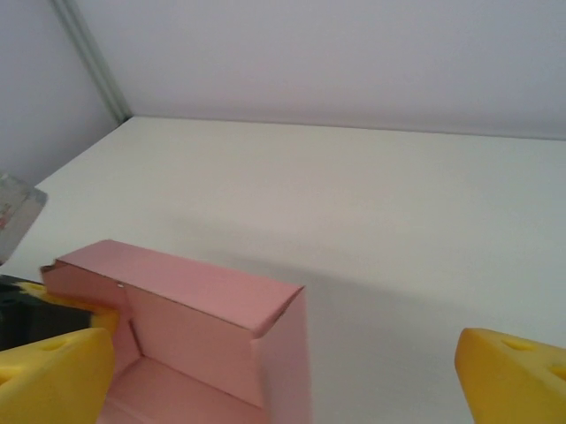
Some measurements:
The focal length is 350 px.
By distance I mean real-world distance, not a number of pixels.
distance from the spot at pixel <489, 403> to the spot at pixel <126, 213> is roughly 54 centimetres
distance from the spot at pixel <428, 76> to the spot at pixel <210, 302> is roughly 50 centimetres
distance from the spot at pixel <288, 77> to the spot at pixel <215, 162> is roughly 20 centimetres
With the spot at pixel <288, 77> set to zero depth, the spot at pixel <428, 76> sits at -10 centimetres.
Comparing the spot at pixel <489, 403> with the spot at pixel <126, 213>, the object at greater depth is the spot at pixel <126, 213>.
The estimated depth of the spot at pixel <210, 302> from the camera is 16 centimetres.
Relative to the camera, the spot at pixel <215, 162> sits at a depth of 59 centimetres.
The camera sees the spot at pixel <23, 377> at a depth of 7 centimetres.
